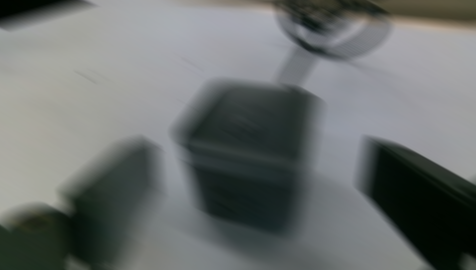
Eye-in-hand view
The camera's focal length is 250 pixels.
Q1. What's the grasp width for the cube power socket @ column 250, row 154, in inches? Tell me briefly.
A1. The cube power socket @ column 250, row 154 is roughly 2.2 in across.

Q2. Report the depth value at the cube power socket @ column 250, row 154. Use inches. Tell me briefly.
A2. The cube power socket @ column 250, row 154 sits 4.0 in from the camera.

